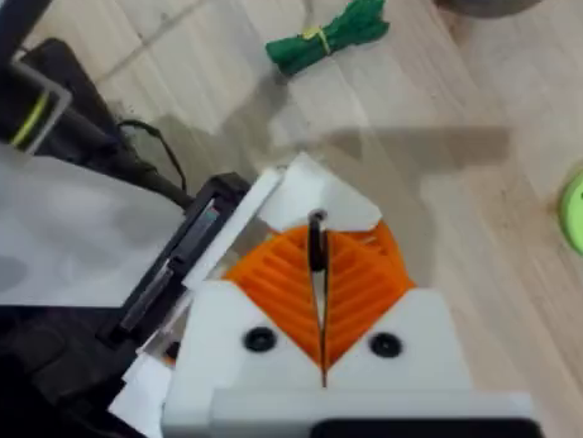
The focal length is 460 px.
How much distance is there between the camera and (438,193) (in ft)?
1.288

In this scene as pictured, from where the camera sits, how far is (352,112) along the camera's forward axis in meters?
0.391

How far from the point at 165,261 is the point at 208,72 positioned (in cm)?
23.2

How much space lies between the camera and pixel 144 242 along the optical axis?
21.5cm

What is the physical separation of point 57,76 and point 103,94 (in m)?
0.039

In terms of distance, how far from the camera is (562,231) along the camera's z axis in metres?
0.382

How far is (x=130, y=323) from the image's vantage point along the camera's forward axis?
0.229 metres

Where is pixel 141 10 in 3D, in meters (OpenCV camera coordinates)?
(-0.129, -0.179, 0.402)

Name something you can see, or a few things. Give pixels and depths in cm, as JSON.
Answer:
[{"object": "thin dark screw", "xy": [316, 241], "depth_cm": 18.2}, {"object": "tabletop", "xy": [510, 233], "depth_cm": 39.0}, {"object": "vegetable", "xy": [329, 34], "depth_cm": 36.5}]

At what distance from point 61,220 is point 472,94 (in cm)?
32.6

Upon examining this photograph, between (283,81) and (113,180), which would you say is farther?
(283,81)

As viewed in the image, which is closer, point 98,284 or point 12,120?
point 12,120

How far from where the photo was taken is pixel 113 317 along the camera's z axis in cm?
22.9

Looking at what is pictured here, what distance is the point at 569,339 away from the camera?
399 mm

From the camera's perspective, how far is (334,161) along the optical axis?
401 millimetres

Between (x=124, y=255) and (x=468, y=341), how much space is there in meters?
0.324

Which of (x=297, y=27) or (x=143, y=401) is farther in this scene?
(x=297, y=27)

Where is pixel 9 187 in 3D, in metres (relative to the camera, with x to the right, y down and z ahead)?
(-0.090, -0.010, 0.152)
